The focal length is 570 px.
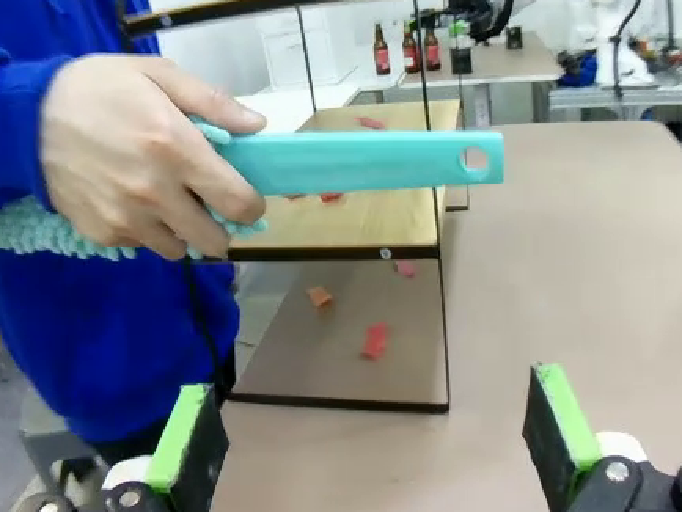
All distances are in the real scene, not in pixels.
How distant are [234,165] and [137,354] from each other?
17.33 inches

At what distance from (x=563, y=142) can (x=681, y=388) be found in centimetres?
65.7

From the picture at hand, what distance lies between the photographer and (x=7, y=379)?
1.915 metres

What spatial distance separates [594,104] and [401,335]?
1737 millimetres

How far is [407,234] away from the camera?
0.405 meters

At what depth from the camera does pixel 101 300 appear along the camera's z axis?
60.5cm

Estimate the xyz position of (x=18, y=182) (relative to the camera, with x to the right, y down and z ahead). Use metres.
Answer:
(-0.178, -0.038, 0.279)

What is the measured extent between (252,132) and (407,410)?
11.29 inches

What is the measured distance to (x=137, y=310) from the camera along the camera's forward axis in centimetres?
64.1

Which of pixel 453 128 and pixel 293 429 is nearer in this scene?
pixel 293 429

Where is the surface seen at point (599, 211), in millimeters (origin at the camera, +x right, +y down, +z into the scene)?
(355, -58, 731)

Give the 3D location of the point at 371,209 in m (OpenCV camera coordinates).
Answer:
(0.024, -0.036, 0.448)

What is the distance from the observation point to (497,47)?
8.189ft

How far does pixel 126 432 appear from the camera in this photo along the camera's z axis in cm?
67.2

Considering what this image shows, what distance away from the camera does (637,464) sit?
0.092 metres

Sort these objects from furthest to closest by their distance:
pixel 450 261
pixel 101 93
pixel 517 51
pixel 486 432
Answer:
pixel 517 51
pixel 450 261
pixel 486 432
pixel 101 93

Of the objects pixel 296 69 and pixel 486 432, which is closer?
pixel 486 432

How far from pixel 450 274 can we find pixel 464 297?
5.6 centimetres

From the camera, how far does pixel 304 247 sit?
412 millimetres

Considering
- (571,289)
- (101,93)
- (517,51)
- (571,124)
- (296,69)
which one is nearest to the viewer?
(101,93)

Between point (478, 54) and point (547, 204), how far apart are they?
6.156 ft

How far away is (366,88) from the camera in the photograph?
2144mm

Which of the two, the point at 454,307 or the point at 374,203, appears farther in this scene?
the point at 454,307
